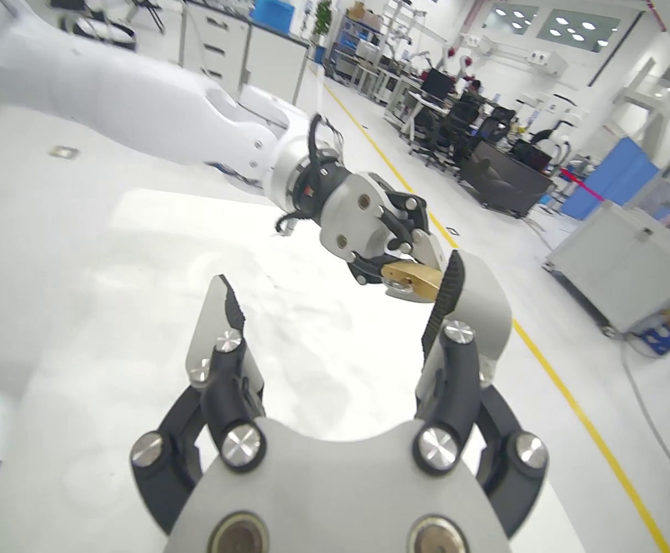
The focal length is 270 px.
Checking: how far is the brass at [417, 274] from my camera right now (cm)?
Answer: I'd say 18.6 centimeters.
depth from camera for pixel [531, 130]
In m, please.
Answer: Its depth is about 3.382 meters.
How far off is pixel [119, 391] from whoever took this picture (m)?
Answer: I'd estimate 0.256 meters.
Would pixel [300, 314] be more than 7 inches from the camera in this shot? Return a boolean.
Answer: True
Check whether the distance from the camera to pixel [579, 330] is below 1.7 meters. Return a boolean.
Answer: False
